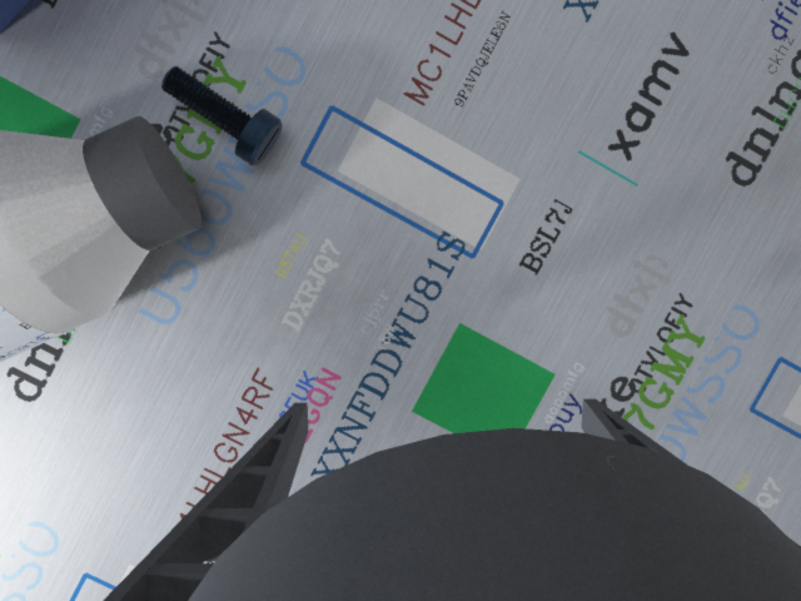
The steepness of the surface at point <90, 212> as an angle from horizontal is 34°.
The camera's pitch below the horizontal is 85°.
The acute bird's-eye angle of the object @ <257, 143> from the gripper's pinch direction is 34°.
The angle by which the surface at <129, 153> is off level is 16°.
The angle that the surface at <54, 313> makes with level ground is 59°.
